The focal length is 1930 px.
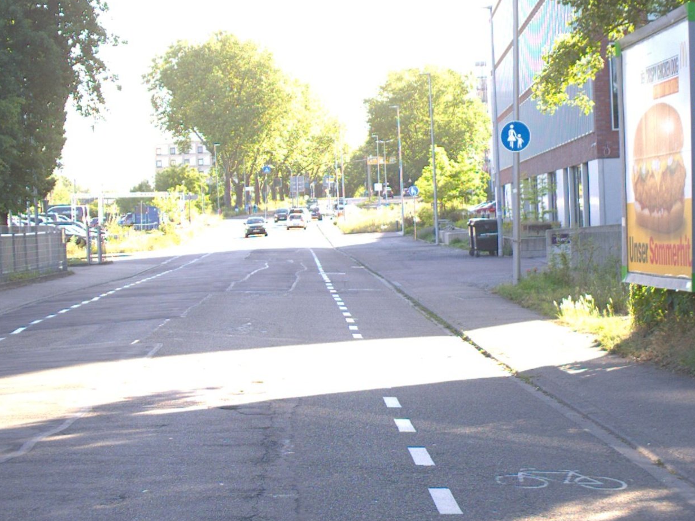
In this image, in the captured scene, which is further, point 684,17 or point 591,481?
point 684,17

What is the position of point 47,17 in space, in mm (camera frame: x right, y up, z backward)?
(-8350, 6738, -53679)

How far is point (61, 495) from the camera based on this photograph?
10979 mm

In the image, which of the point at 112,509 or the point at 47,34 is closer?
the point at 112,509

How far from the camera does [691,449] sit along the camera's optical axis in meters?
13.5

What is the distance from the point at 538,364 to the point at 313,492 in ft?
39.3

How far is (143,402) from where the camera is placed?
54.5 feet

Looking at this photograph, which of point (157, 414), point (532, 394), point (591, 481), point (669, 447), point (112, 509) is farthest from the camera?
point (532, 394)

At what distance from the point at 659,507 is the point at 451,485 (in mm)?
1321

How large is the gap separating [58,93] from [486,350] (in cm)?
3230

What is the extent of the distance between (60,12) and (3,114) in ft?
23.4

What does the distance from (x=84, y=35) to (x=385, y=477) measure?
4251 centimetres

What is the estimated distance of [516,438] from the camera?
47.3 ft

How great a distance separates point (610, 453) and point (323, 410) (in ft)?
11.8

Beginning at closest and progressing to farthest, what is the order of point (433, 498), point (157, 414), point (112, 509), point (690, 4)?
point (112, 509) < point (433, 498) < point (157, 414) < point (690, 4)

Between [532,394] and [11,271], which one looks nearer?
[532,394]

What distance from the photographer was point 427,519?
1017cm

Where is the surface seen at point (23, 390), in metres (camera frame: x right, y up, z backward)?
(-3.13, -1.25, -18.66)

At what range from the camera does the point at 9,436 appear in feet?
47.1

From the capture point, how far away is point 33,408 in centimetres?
1641

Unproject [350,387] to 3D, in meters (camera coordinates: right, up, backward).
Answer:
(0.03, -1.22, -18.83)

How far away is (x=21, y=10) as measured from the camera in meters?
52.7

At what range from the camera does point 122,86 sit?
57.5 meters
